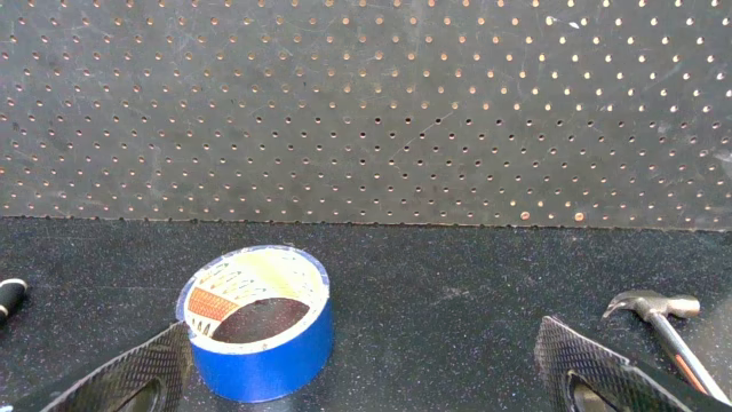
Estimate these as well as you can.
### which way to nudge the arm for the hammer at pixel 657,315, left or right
right

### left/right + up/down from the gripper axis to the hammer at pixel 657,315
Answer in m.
0.198m right, 0.110m down

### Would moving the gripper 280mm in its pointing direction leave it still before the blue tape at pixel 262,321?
no

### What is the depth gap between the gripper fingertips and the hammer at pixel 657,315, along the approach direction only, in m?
0.120m

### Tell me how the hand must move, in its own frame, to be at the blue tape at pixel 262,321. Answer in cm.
7.7cm left, 12.7cm down, 12.7cm forward

